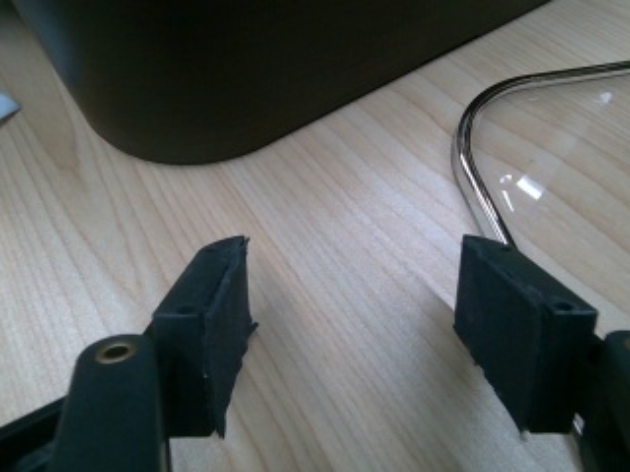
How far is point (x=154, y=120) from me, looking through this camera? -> That's 11.6 cm.
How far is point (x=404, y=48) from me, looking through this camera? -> That's 14.2 cm.
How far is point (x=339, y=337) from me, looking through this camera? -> That's 10.5 cm.
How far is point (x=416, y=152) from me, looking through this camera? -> That's 13.6 cm.
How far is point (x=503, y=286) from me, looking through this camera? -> That's 7.4 cm.
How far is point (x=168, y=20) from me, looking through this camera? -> That's 9.0 cm.
